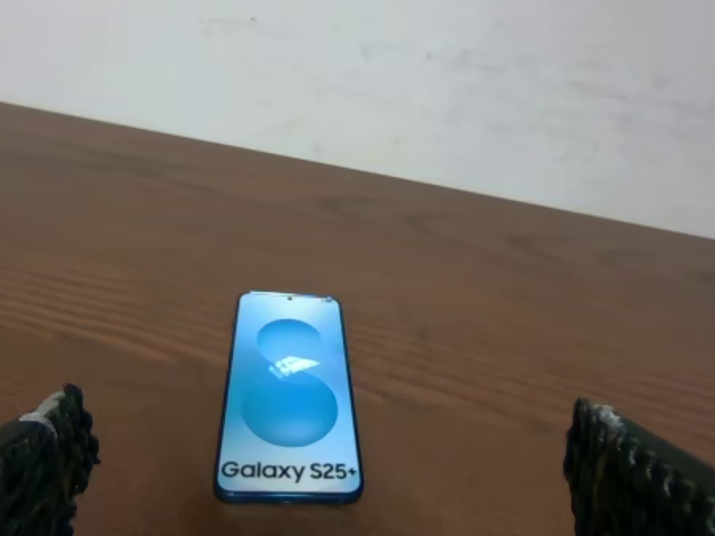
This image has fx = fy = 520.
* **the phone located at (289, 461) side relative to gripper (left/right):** Left
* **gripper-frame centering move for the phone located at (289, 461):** 0.022 metres to the left; 0.143 metres down
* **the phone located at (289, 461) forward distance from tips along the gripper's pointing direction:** 0.120 metres
